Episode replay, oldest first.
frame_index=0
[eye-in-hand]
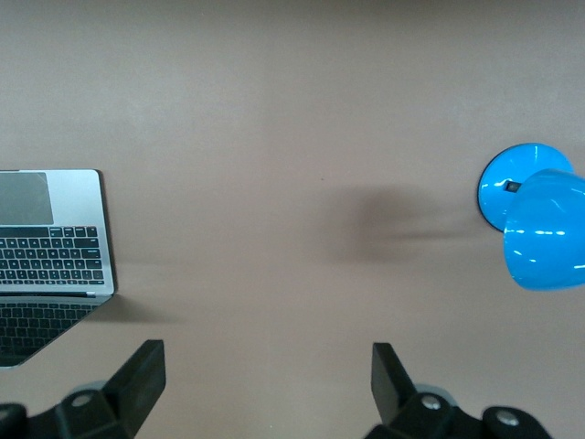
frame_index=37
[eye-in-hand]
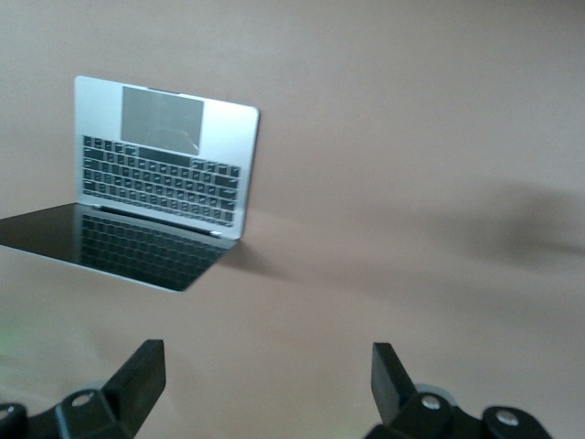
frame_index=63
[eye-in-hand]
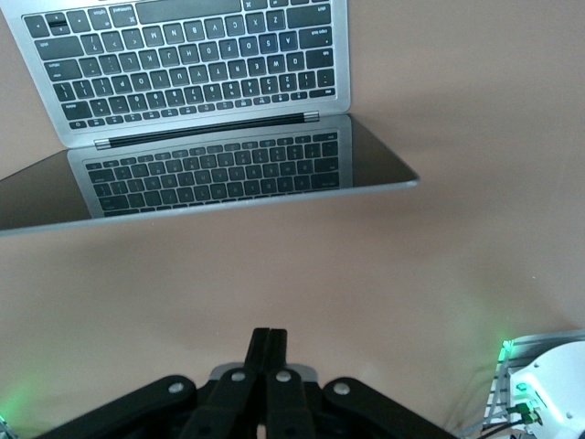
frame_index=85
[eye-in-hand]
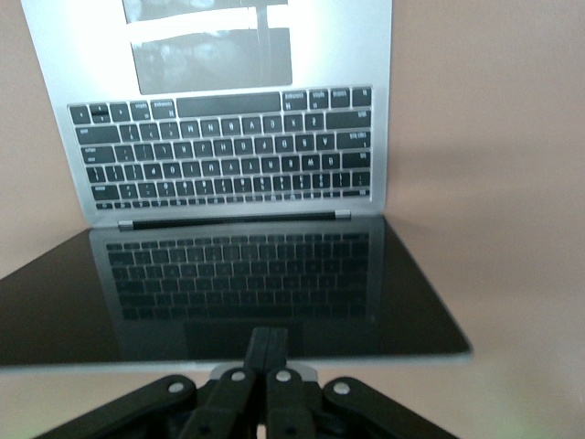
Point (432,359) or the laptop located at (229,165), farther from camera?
the laptop located at (229,165)
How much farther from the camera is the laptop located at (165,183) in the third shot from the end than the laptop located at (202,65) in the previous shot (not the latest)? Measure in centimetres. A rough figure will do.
24 cm
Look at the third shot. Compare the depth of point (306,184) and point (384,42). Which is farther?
point (384,42)
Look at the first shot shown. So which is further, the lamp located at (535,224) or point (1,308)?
point (1,308)
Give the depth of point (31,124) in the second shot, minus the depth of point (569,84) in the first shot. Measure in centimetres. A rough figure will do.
9 cm
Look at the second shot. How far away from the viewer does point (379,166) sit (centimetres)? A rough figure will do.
53 cm
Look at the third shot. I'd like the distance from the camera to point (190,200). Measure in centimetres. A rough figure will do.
20 cm
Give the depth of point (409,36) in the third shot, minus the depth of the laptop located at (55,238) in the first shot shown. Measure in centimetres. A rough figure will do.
-23 cm
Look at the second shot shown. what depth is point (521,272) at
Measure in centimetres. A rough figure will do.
53 cm
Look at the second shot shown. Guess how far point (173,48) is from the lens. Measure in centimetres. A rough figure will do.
53 cm
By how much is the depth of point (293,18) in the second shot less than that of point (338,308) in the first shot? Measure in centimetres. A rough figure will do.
10 cm
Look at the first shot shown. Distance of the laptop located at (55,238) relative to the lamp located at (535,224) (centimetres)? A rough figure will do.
66 cm
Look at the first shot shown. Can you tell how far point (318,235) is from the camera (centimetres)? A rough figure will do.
57 cm
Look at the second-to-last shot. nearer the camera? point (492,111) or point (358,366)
point (492,111)
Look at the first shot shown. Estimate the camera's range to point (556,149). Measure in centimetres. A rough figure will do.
52 cm
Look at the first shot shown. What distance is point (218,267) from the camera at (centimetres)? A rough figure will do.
59 cm
